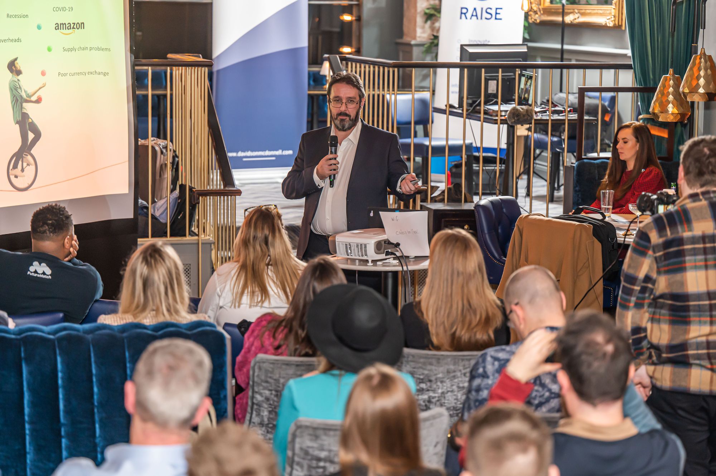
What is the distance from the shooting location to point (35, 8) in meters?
8.71

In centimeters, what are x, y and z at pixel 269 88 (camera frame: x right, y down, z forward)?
(-93, -158, 1713)

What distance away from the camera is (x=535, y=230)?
27.5ft

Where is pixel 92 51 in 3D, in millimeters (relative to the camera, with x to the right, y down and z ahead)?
(-1538, -1084, 9403)

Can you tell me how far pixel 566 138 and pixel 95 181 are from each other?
418 centimetres

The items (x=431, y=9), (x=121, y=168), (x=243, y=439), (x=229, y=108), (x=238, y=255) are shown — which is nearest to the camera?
(x=243, y=439)

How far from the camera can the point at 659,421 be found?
16.9ft

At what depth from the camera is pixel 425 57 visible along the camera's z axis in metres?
21.9

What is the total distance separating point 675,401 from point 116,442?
5.74ft

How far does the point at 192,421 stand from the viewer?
339 cm

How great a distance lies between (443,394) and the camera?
485 cm

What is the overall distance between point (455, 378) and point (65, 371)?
46.9 inches

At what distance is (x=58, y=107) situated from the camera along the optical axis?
913 cm

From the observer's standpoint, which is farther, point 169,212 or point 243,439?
point 169,212

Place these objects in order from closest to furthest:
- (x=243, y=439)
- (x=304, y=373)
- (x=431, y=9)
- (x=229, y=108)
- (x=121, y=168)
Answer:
1. (x=243, y=439)
2. (x=304, y=373)
3. (x=121, y=168)
4. (x=229, y=108)
5. (x=431, y=9)

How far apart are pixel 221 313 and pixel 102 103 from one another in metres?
3.39

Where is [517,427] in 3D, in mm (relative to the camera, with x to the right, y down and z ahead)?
(280, 331, 2836)

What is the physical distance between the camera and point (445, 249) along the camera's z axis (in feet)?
17.7

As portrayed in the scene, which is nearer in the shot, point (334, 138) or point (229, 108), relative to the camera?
point (334, 138)

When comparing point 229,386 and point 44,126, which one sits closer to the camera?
point 229,386

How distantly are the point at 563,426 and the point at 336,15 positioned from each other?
1949cm

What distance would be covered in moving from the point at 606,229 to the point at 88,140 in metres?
3.17

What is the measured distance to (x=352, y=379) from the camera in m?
4.09
